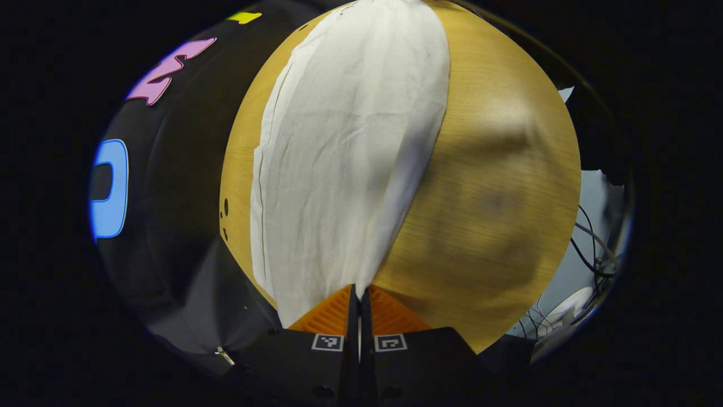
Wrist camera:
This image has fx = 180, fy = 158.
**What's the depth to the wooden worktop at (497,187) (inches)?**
3.3 inches

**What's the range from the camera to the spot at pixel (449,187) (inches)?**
4.1 inches

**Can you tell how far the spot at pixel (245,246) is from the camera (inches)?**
13.0 inches

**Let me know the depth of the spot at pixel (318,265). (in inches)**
6.8 inches

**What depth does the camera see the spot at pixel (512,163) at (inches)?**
3.0 inches

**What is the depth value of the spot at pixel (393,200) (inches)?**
4.8 inches

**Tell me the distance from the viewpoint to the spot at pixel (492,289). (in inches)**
3.3 inches

